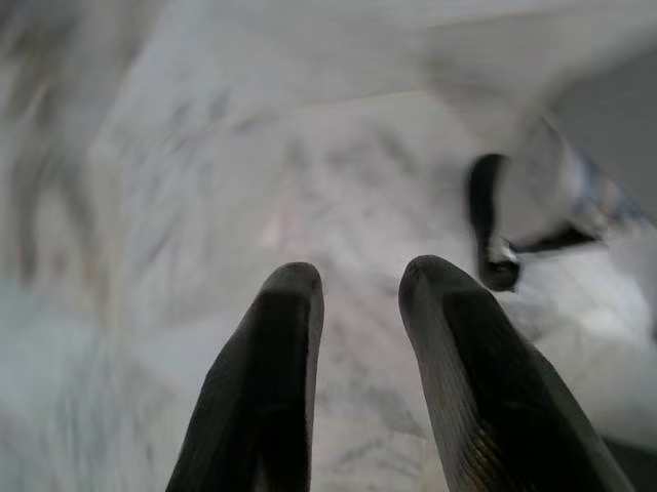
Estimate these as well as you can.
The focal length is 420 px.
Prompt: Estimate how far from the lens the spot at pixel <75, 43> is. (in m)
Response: 0.823 m

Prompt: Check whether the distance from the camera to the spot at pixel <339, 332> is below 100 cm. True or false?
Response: true

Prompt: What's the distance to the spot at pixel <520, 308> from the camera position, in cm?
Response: 63.4 cm

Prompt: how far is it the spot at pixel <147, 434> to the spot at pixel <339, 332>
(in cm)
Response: 50.3 cm

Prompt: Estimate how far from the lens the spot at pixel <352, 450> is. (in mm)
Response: 745 mm

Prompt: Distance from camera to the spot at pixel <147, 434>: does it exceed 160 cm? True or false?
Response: false

